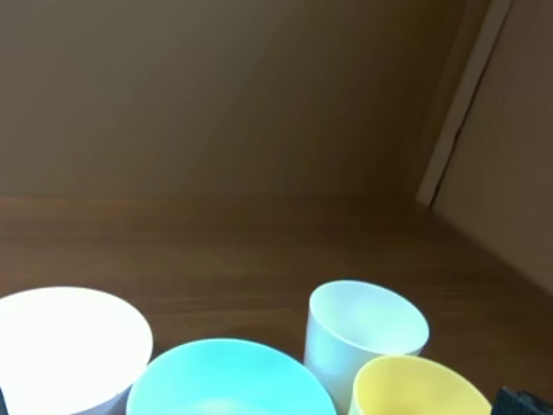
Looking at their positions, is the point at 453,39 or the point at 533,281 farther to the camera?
the point at 453,39

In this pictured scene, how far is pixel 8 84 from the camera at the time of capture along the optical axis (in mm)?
526

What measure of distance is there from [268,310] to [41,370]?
19.6 centimetres

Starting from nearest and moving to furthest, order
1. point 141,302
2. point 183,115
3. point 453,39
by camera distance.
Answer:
point 141,302, point 183,115, point 453,39

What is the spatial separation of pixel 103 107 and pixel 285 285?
0.292 meters

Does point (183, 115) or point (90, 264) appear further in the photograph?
point (183, 115)

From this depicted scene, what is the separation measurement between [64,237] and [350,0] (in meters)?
0.437

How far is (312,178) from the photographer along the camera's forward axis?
72.3 centimetres

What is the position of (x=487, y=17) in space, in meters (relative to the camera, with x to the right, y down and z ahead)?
(0.280, -0.252, 0.683)

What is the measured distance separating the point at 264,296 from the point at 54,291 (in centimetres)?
19.5

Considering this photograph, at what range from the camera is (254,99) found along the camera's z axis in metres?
0.638

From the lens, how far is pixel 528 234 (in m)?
0.619

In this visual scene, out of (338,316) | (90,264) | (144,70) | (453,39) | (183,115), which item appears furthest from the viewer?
(453,39)

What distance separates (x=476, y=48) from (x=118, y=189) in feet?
1.678

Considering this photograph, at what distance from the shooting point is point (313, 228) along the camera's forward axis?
632 mm

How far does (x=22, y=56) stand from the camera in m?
0.520

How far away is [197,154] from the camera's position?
64.2 cm

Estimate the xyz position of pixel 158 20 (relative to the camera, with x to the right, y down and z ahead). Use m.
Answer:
(-0.130, -0.205, 0.555)

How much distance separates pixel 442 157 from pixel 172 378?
0.567 m

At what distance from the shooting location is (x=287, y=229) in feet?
2.018

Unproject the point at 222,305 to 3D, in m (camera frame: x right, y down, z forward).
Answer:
(-0.049, 0.089, 0.450)

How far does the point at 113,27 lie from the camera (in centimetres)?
54.1

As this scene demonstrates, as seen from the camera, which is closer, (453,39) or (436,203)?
(453,39)
